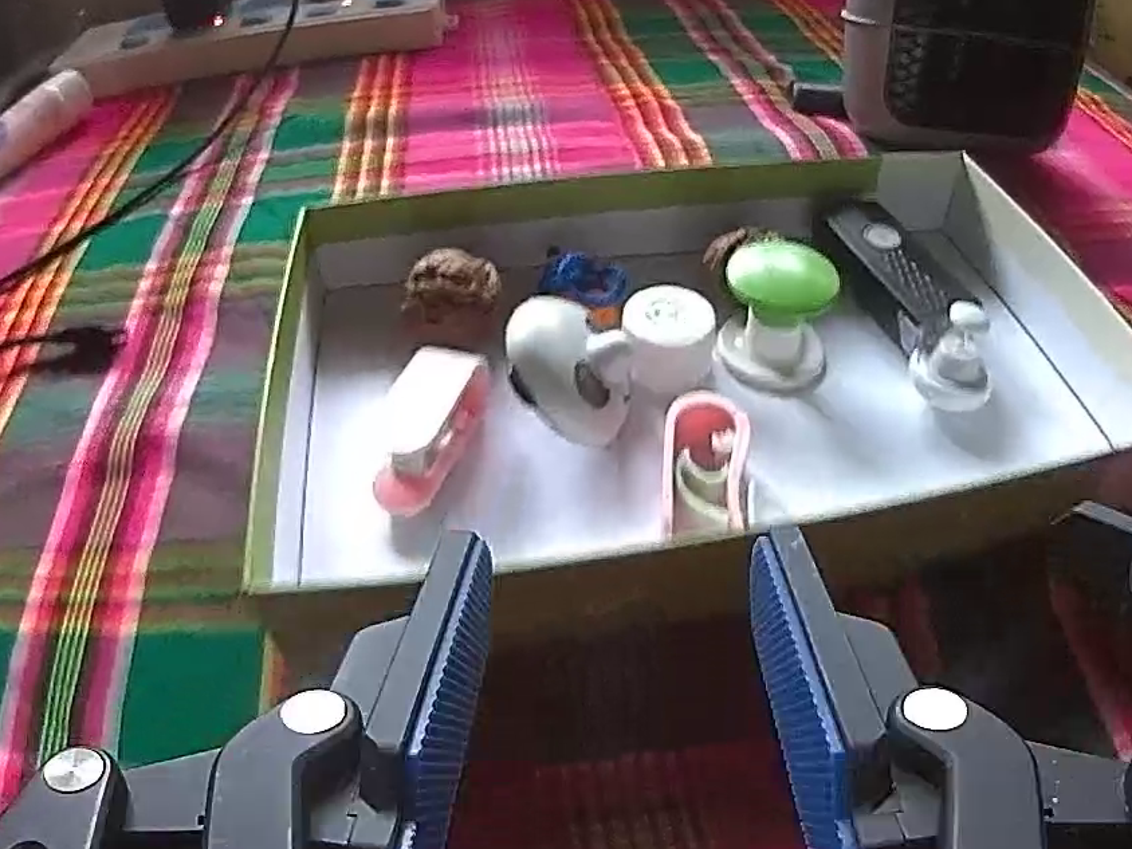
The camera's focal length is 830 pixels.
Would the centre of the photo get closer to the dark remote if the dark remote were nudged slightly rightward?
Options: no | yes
no
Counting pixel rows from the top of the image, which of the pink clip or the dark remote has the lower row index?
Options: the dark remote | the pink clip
the dark remote
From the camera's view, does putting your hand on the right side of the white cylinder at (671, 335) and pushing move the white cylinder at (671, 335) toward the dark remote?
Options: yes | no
no
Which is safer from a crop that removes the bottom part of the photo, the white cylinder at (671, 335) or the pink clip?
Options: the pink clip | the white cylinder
the white cylinder
